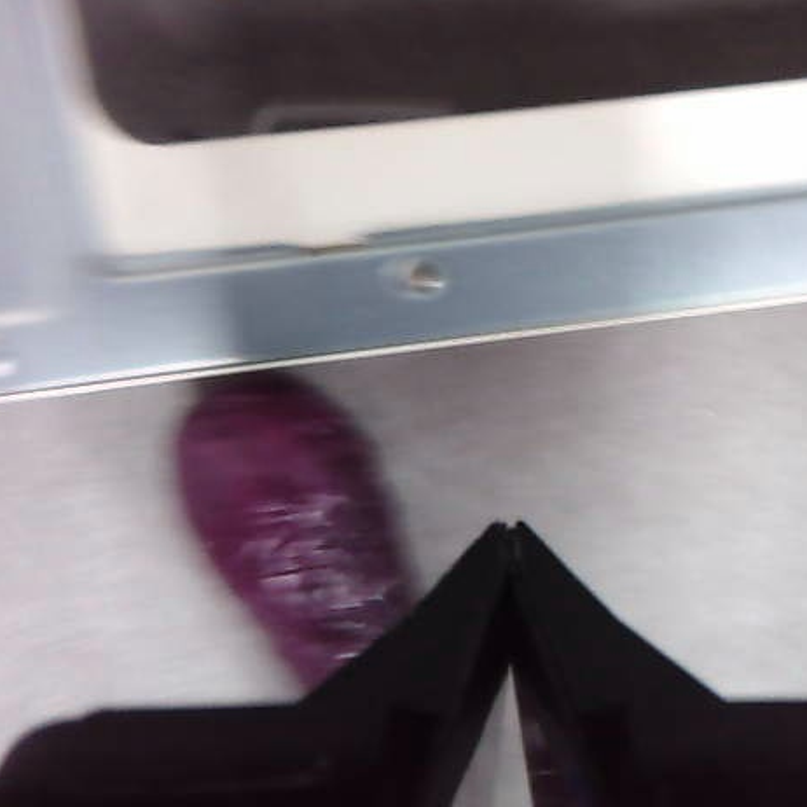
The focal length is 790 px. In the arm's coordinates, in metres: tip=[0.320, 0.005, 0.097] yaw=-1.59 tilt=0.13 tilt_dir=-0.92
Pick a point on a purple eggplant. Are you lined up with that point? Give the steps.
Purple eggplant: at (290, 517)
Spot straight below the gripper: (476, 403)
Offset right in the picture ≈ -0.045 m
Offset up in the picture ≈ -0.014 m
Picture right, in the arm's axes = (cos(yaw), sin(yaw)) = (cos(-1.59), sin(-1.59)) = (-0.019, -1.000)
Picture up, in the arm's axes = (-sin(yaw), cos(yaw)) = (1.000, -0.019)
Move = offset right · picture right + offset up · picture up = -0.045 · (-0.019, -1.000) + (-0.014) · (1.000, -0.019) = (-0.013, 0.045) m
Target = tip + move = (0.320, 0.005) + (-0.013, 0.045) = (0.307, 0.050) m
Distance to move = √((-0.013)² + 0.045²) = 0.047 m
Lined up (within 0.02 m)? 0.047 ≥ 0.02, so no
